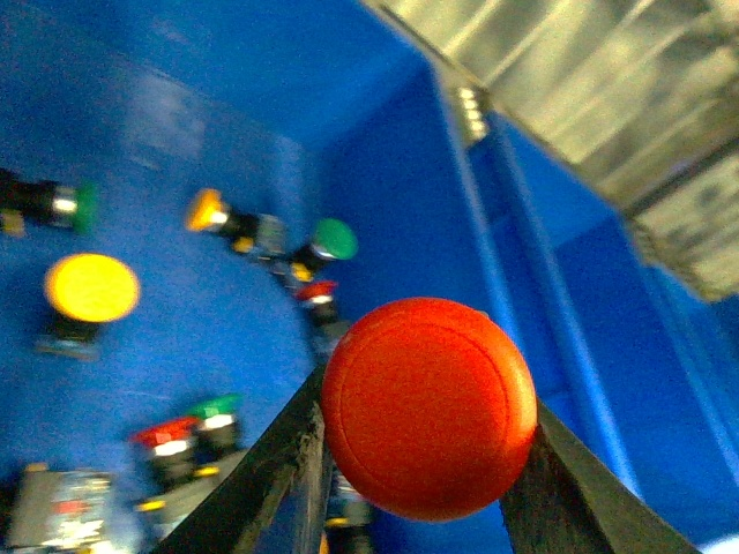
the spot at [148, 214] z distance from camera: 0.341 meters
red button (x, y): [430, 394]
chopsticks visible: NO
